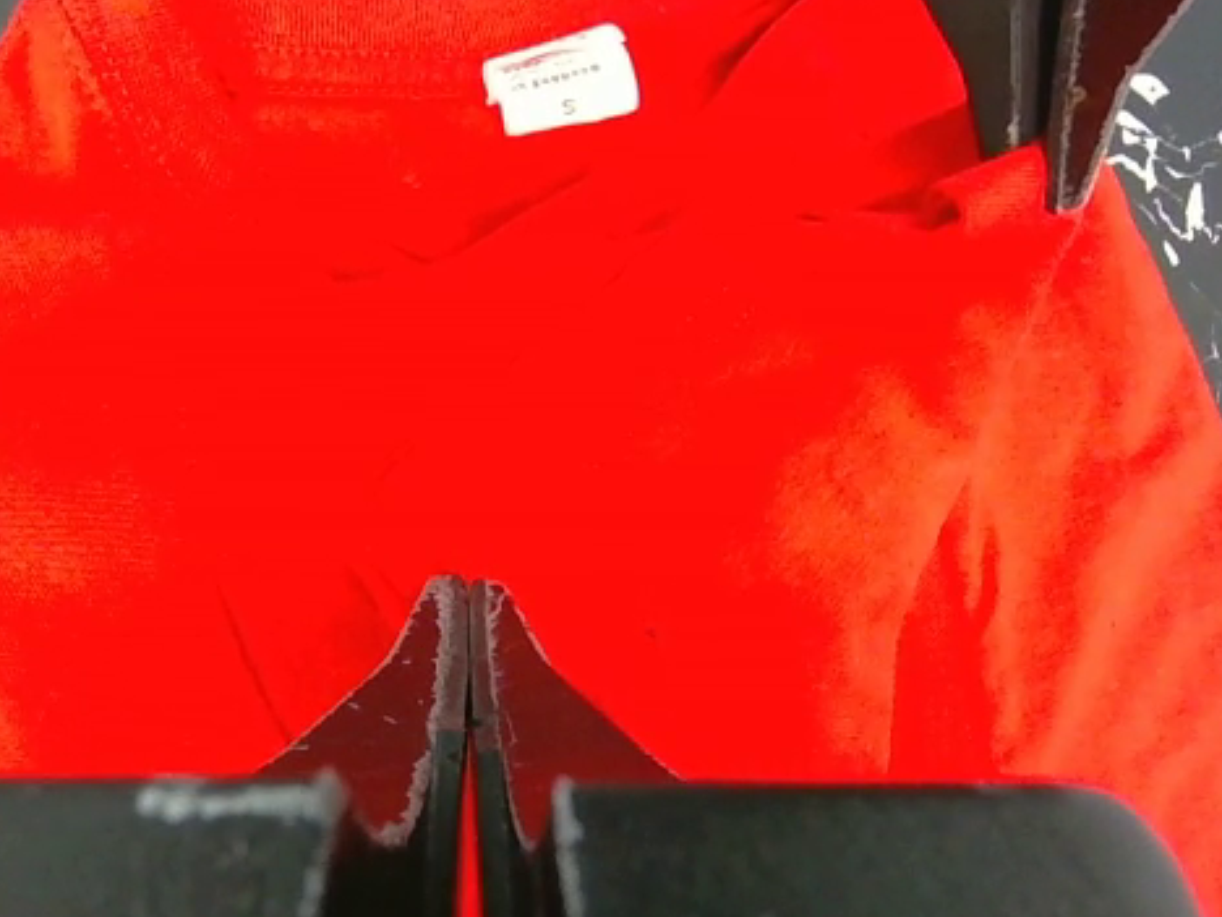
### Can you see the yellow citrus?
no

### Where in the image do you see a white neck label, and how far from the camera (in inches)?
(x=565, y=77), 7 inches

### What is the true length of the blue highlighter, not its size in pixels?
This image doesn't seem to have a blue highlighter in it.

